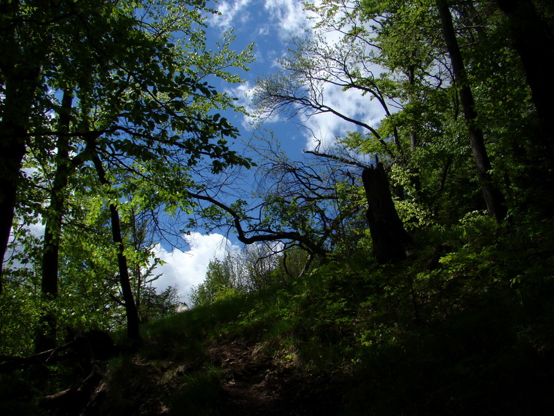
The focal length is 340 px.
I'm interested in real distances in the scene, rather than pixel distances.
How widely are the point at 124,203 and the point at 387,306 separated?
569 centimetres

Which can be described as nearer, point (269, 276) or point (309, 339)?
point (309, 339)

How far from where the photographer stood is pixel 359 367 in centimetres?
386

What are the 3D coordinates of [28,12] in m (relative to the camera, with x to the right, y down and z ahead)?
(-3.63, -2.86, 5.10)

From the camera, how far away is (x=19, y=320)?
7416mm

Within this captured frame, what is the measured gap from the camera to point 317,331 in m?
5.09

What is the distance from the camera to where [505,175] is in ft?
28.4

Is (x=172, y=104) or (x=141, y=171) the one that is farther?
(x=141, y=171)

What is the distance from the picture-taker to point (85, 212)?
379 inches

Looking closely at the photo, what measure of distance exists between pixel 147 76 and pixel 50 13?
68.6 inches

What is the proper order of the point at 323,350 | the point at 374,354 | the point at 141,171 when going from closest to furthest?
the point at 374,354, the point at 323,350, the point at 141,171

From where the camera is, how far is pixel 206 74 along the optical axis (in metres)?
11.4

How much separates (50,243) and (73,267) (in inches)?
140

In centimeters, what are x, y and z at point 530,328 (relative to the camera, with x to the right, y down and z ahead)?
(225, 107, 290)

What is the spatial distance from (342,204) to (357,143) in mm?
7879

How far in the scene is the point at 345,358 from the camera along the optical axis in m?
4.22

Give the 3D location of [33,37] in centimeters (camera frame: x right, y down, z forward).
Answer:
(-336, -235, 482)

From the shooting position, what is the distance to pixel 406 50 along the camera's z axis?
11.5 meters

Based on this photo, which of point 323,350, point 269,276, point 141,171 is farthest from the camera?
point 269,276

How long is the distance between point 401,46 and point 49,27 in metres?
10.8

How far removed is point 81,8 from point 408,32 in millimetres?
8691

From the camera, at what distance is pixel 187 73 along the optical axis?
9.48m

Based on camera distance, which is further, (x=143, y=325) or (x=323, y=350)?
(x=143, y=325)
